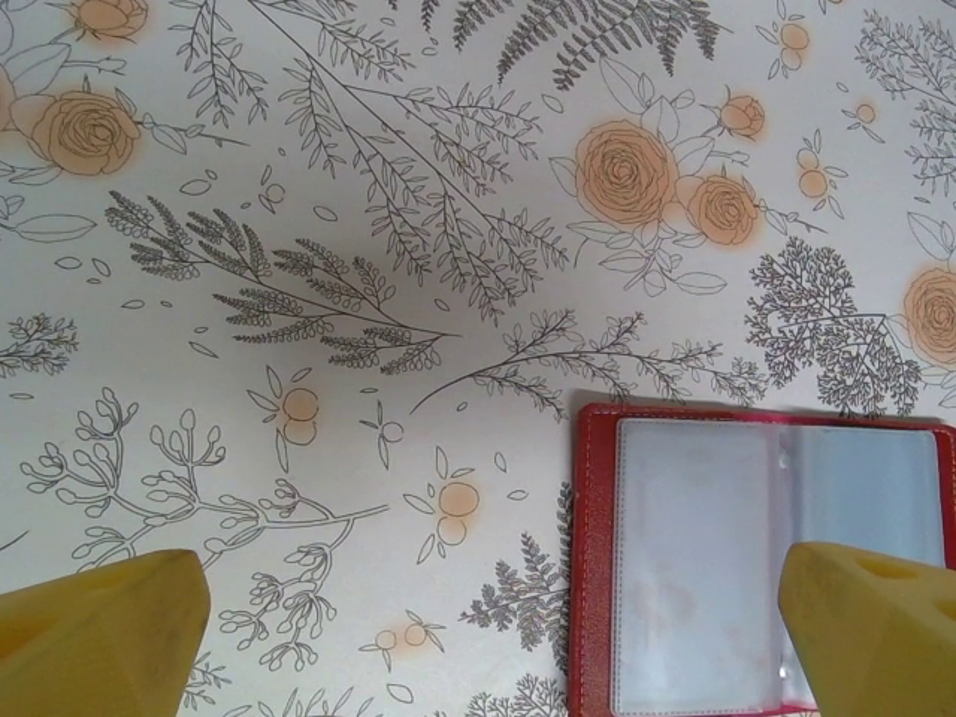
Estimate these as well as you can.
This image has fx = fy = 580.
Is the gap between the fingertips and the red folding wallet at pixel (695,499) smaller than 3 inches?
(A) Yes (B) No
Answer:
B
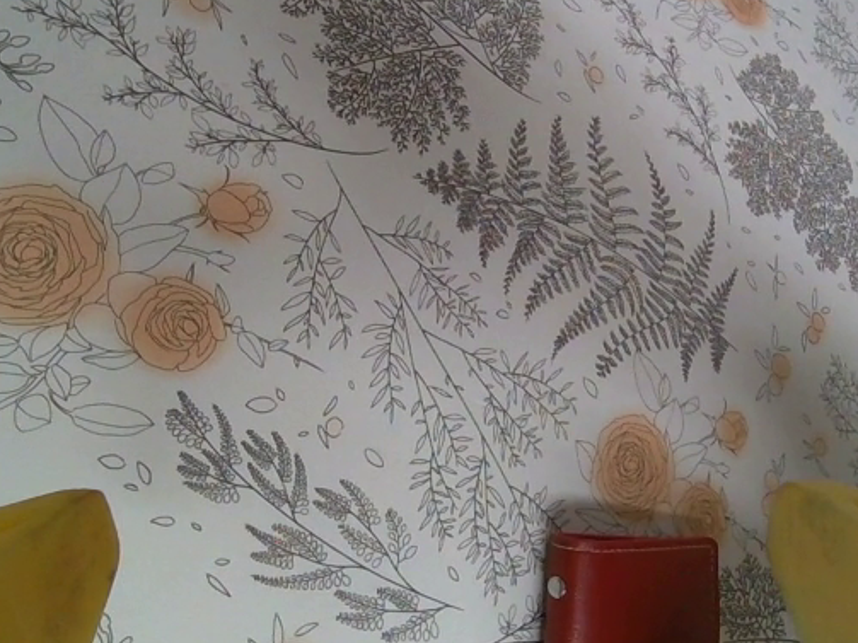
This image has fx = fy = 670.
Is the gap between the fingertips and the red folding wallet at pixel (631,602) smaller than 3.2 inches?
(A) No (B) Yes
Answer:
A
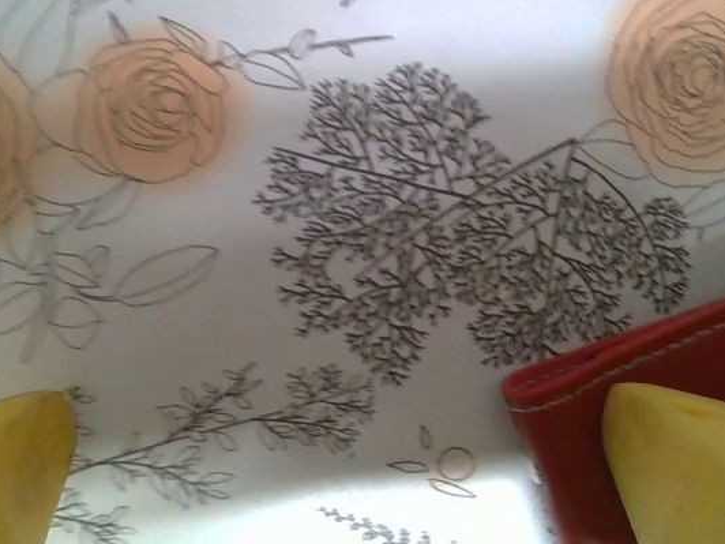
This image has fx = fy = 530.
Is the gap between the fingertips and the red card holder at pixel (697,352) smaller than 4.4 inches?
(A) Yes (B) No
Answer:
A
